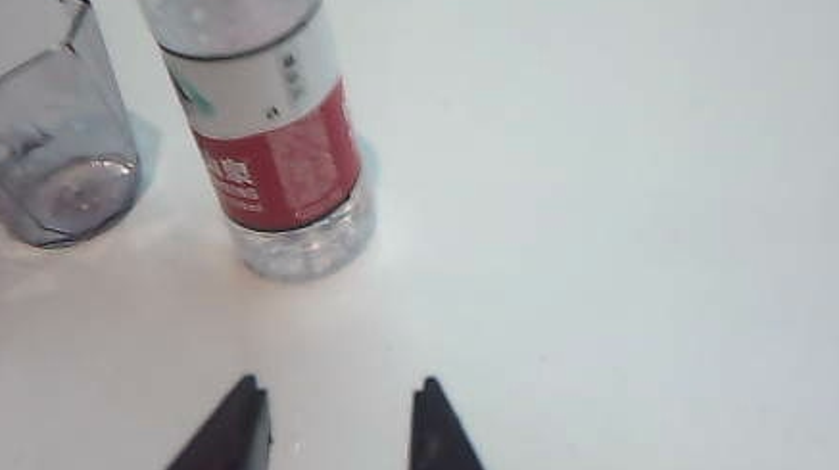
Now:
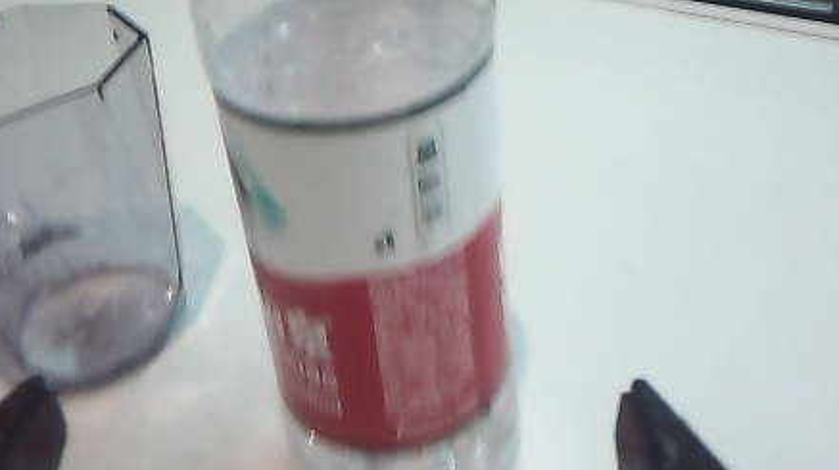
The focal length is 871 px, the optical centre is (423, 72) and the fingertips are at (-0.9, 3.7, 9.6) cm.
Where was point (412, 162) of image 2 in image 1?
[281, 68]
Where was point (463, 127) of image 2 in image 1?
[310, 43]
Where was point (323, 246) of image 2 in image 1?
[237, 121]
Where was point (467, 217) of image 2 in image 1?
[319, 92]
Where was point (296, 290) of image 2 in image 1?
[224, 146]
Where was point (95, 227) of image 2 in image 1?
[72, 134]
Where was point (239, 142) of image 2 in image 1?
[178, 70]
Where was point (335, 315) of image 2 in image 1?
[250, 157]
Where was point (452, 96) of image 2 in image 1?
[299, 28]
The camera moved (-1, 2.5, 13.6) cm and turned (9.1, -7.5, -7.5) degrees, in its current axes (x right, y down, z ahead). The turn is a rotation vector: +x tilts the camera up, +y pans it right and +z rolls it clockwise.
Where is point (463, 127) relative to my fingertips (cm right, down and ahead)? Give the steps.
Same point in image 1: (310, 43)
Lens distortion: small
With the camera's turn undone = (310, 43) rotated by (-9.1, 7.5, 7.5) degrees = (420, 174)
Shift in y = 174 − 127 = 47 px
Pixels from centre = 174 − 72 = 102 px
Depth = (focal length × move down − pixels from centre × move ahead) / shift = (871 × 2.5 − 102 × 13.6) / 47 = (2177.5 − 1387.2) / 47 = 790.3 / 47 = 16.8 cm
Right of the camera = (x − centre x) × depth / focal length = (463 − 423) × 16.8 / 871 = 0.8 cm
Down from the camera = (y − centre y) × depth / focal length = (127 − 72) × 16.8 / 871 = 1.1 cm
From the fingertips = (right, down, depth) − fingertips = (0.8, 1.1, 16.8) − (-0.9, 3.7, 9.6) = (1.7, -2.6, 7.2) cm
Between the fingers? no
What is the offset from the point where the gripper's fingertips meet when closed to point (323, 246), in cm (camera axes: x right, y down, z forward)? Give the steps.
Same point in image 1: (237, 121)
Lens distortion: small, but the point shifts too little to triangulate reliably
Estimated depth ≈ 17.5 cm
Right of the camera = (x − centre x) × depth / focal length = (323 − 423) × 17.5 / 871 = -2.0 cm
Down from the camera = (y − centre y) × depth / focal length = (246 − 72) × 17.5 / 871 = 3.5 cm
From the fingertips = (right, down, depth) − fingertips = (-2.0, 3.5, 17.5) − (-0.9, 3.7, 9.6) = (-1.1, -0.2, 7.9) cm
Between the fingers? no
